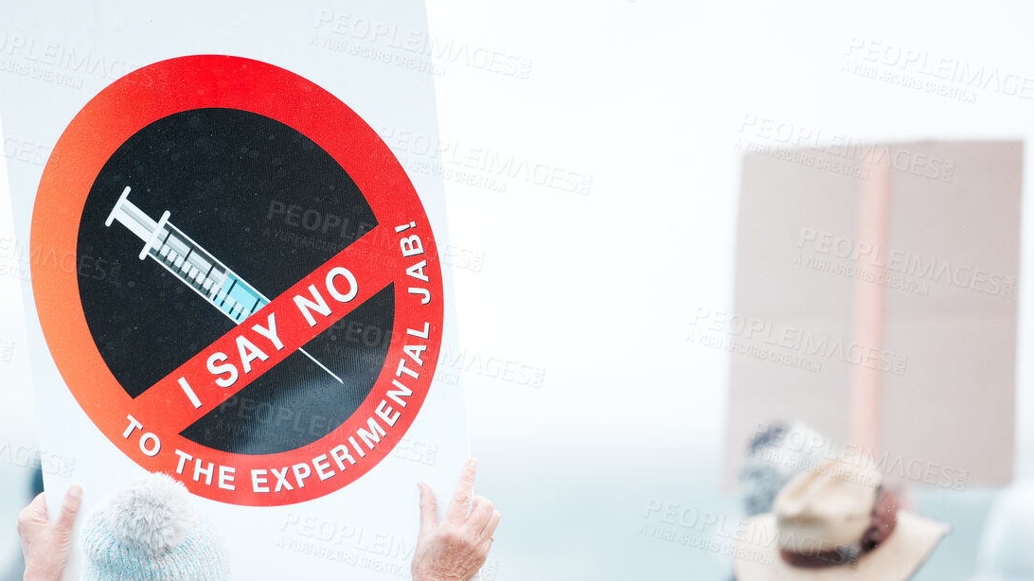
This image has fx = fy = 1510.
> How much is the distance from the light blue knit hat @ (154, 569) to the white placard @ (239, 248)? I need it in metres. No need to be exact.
0.6
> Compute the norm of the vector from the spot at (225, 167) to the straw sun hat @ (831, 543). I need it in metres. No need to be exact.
1.2
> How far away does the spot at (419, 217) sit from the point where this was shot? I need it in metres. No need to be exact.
2.1
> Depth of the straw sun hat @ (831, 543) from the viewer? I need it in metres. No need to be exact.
2.5
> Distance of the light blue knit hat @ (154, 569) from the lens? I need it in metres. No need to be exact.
1.8
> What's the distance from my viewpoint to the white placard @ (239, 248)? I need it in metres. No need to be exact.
2.2
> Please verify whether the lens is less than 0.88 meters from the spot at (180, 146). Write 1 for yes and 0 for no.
0
